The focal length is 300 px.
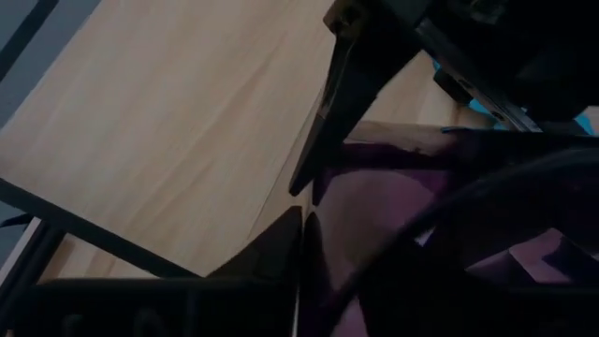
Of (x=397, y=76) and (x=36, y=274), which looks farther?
(x=397, y=76)

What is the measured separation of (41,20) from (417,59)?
1589mm

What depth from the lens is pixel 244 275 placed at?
5.9cm

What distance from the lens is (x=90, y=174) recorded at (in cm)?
21.4

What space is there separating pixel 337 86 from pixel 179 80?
0.563 ft

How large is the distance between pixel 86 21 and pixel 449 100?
0.420m

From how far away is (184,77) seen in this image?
0.770 feet

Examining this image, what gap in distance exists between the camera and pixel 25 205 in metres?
0.177

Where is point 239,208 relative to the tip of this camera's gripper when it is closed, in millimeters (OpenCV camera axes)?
(-55, 7, 109)

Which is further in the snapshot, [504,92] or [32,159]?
[32,159]

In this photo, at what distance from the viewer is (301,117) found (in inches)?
9.36

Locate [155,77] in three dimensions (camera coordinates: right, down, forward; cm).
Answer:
(-11.3, -7.3, 23.3)

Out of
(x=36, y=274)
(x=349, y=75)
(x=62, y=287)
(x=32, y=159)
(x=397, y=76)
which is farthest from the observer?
(x=397, y=76)

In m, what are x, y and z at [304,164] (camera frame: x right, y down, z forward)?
(0.001, -0.003, 0.119)

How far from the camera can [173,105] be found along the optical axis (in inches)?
9.03

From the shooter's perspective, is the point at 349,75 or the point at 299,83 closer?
the point at 349,75

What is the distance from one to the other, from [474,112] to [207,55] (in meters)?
0.364

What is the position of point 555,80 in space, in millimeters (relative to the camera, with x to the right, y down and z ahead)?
(87, -31, 102)

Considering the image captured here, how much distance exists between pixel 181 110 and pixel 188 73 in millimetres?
32

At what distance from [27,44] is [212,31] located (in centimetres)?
150.8

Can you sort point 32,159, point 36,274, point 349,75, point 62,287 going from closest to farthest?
1. point 62,287
2. point 349,75
3. point 32,159
4. point 36,274

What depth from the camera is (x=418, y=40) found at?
0.319ft

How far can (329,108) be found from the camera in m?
0.110

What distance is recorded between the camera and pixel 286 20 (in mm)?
255

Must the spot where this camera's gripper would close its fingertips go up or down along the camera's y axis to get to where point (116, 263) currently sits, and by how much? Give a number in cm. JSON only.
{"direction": "down", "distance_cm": 8.4}

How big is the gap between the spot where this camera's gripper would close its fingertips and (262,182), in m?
0.122

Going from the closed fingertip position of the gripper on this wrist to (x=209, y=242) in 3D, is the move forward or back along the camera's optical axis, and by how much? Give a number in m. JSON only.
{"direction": "forward", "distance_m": 0.102}
